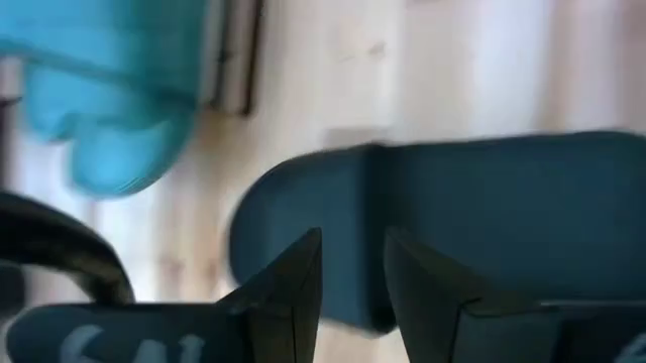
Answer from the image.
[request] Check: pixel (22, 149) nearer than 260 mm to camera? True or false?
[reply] False.
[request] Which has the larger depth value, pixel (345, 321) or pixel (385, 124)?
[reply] pixel (385, 124)
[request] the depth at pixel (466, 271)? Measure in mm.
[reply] 72
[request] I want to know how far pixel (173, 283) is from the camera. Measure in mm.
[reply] 294
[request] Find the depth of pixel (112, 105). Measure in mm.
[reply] 180
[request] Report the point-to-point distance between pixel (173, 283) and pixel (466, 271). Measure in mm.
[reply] 287
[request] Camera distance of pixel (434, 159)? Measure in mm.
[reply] 161
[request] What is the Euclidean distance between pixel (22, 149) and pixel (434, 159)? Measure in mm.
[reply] 529
